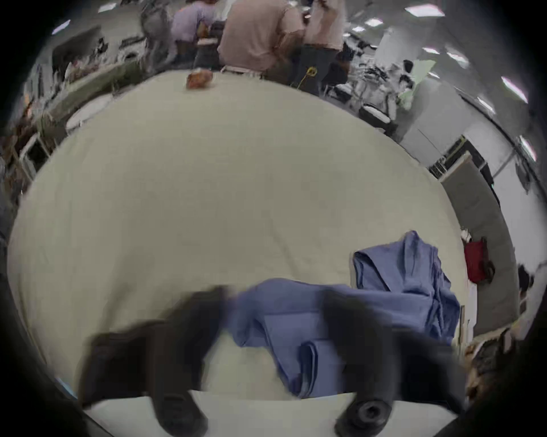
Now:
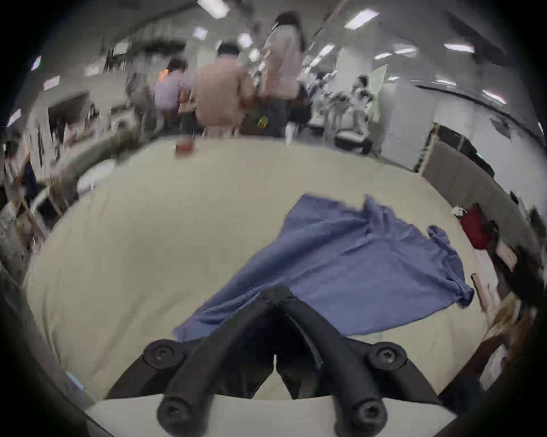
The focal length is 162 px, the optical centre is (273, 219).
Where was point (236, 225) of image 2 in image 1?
[257, 200]
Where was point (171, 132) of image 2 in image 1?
[183, 66]
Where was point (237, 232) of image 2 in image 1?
[258, 212]
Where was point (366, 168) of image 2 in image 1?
[398, 158]
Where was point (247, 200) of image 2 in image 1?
[273, 164]
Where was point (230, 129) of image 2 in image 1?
[253, 73]
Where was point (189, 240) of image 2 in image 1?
[186, 215]
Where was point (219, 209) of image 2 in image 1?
[234, 170]
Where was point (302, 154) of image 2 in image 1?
[337, 119]
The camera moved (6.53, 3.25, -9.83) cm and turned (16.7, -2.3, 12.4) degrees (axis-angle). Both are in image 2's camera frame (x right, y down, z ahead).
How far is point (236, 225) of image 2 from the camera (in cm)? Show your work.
Match in image 1: (257, 200)
Lens distortion: small
With the camera's turn undone = (257, 200) rotated by (-16.7, 2.3, -12.4) degrees = (265, 250)
Shift in x = 265 - 236 = 29 px
Pixels from centre = 265 - 273 = -8 px
Depth = (focal length · move right - pixels from centre · move ahead) / shift = (162 · 6.53 - (-8) · (-9.83)) / 29 = (1057.86 - 78.64) / 29 = 979.22 / 29 = 33.8 cm
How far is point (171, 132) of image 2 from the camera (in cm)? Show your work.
Match in image 1: (183, 66)
Lens distortion: too large to triangulate
Depth ≈ 117.5 cm
